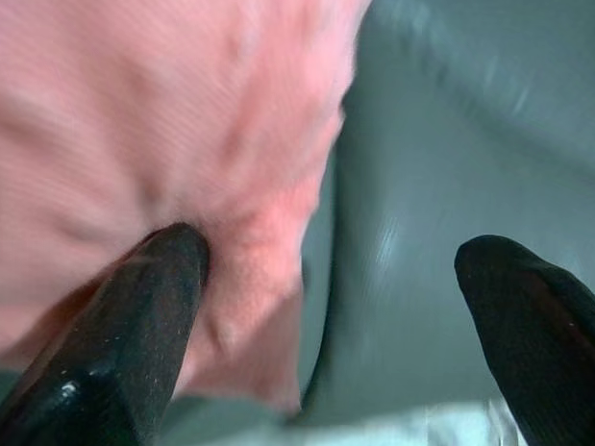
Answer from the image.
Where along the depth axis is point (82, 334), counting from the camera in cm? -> 6 cm.
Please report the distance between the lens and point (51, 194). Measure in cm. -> 7 cm.
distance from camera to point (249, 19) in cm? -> 7 cm.
